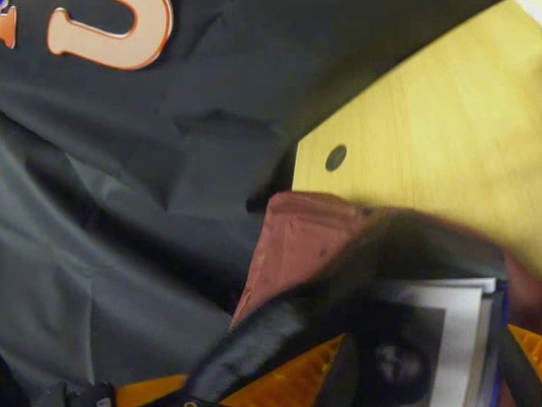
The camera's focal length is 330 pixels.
Along the viewing direction, how far away is the point at (174, 318) (meters)?
About 0.701 meters.
The point at (156, 85) vs the point at (519, 363), which is nearer the lens?
The point at (519, 363).
How far does the point at (534, 204) lie from the point of view of this shot (meters)?
About 0.216 meters.
